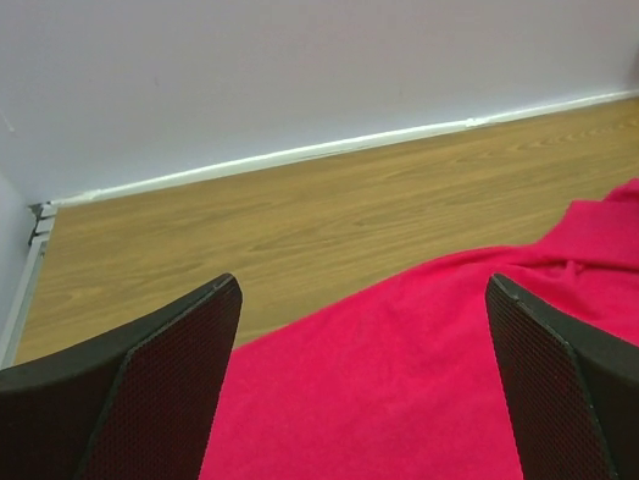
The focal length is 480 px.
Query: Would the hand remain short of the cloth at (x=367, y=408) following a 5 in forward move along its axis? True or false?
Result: False.
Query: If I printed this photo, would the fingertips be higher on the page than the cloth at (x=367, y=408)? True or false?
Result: True.
